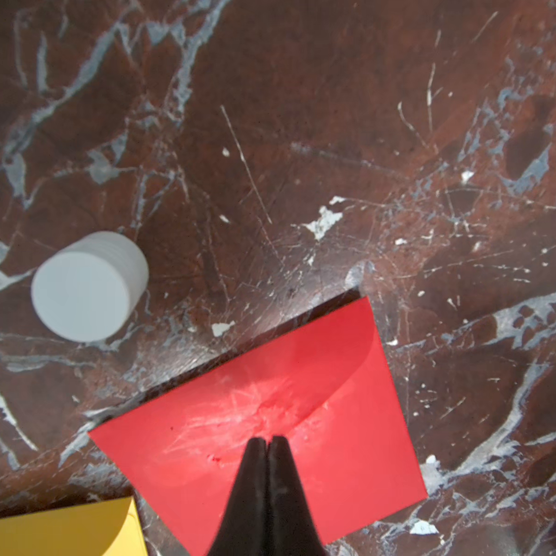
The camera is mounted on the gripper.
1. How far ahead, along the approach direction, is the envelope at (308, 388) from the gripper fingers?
29 millimetres
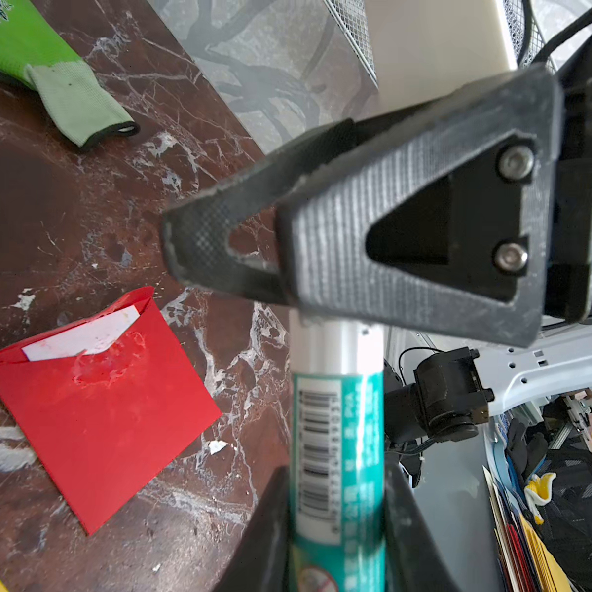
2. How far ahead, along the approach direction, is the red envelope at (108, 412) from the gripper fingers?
100 millimetres
